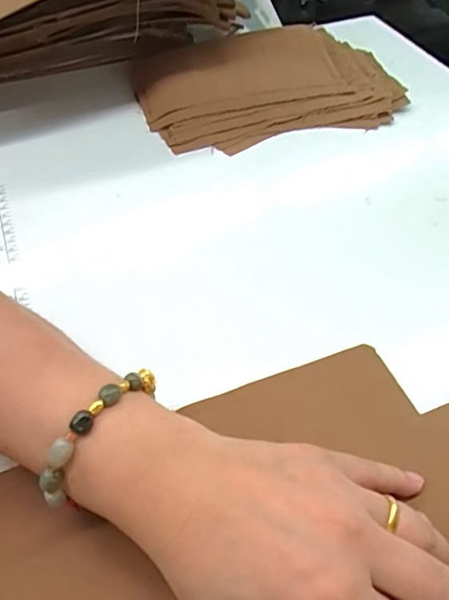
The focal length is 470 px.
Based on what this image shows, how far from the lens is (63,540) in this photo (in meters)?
0.23

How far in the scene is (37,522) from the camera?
0.766ft

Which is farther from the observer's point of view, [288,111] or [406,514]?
[288,111]

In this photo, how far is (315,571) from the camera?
175 millimetres

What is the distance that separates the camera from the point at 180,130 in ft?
1.44

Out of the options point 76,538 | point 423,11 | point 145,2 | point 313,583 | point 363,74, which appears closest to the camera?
point 313,583

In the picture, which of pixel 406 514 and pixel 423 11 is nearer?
pixel 406 514

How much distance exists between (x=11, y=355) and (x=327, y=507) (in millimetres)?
159

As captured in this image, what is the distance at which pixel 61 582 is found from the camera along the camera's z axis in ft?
0.72

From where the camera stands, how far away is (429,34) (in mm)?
1711

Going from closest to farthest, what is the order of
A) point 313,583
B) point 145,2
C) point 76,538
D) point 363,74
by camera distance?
point 313,583, point 76,538, point 145,2, point 363,74

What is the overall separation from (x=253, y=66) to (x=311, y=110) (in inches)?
3.22

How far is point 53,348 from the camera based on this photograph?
23.5 cm

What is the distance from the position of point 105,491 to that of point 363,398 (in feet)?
0.52

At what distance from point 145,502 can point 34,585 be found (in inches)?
3.00

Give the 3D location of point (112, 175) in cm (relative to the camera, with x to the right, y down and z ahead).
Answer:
(-9.7, -10.7, 40.3)

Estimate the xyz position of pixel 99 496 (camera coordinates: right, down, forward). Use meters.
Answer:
(-0.055, 0.086, 0.204)

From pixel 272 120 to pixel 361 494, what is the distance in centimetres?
35.3

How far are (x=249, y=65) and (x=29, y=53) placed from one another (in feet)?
0.71

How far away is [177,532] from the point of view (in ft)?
0.63

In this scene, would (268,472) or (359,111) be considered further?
(359,111)

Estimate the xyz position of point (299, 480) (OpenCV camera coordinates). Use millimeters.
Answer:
(32, 78, 202)

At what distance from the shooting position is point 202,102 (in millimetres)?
449
